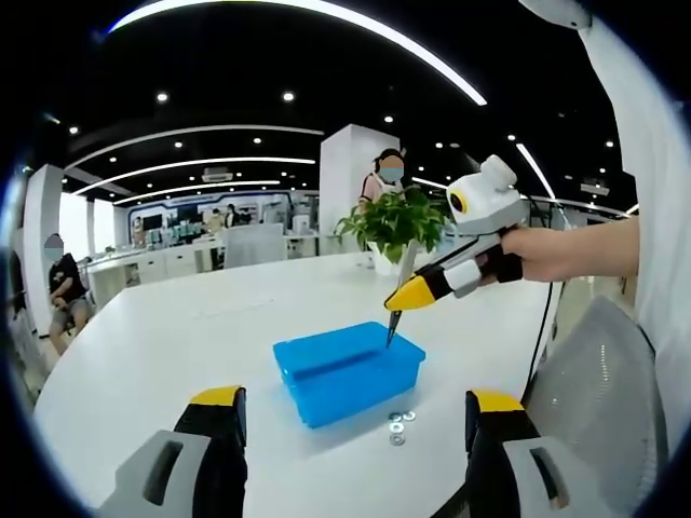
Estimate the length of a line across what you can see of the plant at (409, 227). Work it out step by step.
Real span ≈ 29.7 cm
Endpoints: (366, 206), (438, 241)
Apparent span = √((438 - 366)² + (241 - 206)²) = 80 px
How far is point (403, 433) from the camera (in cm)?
20.7
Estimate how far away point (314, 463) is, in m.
0.17
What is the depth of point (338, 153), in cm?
312.7
